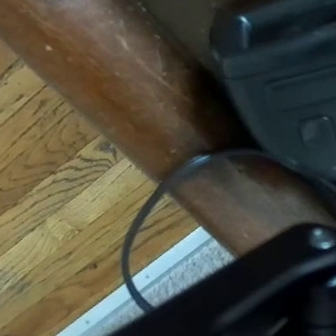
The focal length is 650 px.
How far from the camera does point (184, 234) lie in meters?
1.106

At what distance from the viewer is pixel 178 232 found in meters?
1.106

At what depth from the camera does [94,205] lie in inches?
43.59

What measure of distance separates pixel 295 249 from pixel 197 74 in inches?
4.87

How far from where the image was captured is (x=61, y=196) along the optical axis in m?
1.107

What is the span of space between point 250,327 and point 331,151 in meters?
0.112

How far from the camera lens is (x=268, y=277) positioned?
10.8 centimetres

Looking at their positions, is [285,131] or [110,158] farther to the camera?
[110,158]

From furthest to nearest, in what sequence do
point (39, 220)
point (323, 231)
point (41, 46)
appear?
point (39, 220)
point (41, 46)
point (323, 231)

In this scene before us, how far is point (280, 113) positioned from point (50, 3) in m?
0.080

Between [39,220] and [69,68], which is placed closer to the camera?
[69,68]

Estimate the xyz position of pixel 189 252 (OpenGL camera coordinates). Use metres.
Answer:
(0.039, -0.144, -1.120)

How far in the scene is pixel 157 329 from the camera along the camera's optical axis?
9.9cm

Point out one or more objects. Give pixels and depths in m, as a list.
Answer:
- table (67,40): 0.210 m

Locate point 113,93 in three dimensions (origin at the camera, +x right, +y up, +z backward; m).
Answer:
(-0.017, 0.025, -0.216)

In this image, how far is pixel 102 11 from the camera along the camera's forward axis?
0.704 ft

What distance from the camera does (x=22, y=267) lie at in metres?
1.196
